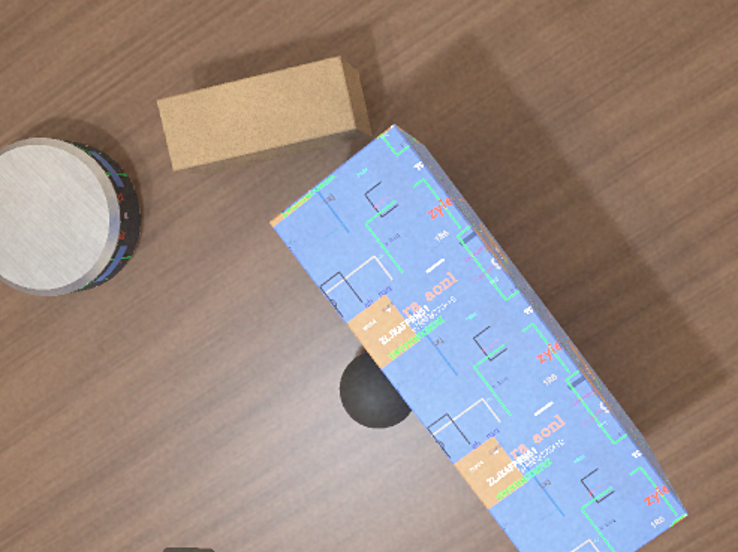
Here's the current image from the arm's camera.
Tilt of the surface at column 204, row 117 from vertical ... 90°
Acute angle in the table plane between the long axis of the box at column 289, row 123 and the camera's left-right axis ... 13°
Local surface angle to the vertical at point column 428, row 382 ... 90°
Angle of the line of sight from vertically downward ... 10°
